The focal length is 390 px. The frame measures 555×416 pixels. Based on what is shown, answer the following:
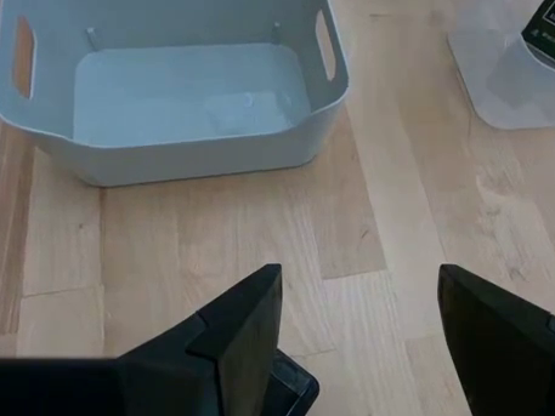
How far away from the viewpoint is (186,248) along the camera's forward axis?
0.896 ft

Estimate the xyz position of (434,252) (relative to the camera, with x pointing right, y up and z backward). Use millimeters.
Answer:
(116, -33, -279)

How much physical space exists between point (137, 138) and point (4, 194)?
0.09 m

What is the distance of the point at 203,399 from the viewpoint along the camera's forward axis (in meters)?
0.06

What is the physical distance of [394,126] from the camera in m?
0.32

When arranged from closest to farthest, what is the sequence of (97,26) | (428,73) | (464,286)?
(464,286) → (97,26) → (428,73)

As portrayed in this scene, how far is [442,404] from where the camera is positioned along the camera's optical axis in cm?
23.8

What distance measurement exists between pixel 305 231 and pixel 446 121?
0.16 metres

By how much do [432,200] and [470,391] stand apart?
0.23m

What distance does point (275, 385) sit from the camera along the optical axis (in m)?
0.17

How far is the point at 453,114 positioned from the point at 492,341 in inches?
11.95

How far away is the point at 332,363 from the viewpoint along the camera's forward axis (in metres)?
0.25

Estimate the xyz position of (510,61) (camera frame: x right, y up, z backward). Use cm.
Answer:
(17.6, 11.1, -27.7)

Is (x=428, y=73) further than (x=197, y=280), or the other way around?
(x=428, y=73)

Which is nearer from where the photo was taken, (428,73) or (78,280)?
(78,280)

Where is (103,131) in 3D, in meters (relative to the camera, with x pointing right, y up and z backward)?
(-0.126, 0.056, -0.304)

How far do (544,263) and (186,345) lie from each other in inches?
12.17

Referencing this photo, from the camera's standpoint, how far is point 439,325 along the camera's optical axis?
0.26m

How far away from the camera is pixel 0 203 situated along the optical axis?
0.919ft

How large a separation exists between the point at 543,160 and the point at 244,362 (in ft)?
1.14

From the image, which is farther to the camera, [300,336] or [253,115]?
[253,115]

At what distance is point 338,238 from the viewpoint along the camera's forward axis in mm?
281

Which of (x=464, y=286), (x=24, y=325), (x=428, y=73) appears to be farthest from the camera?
(x=428, y=73)
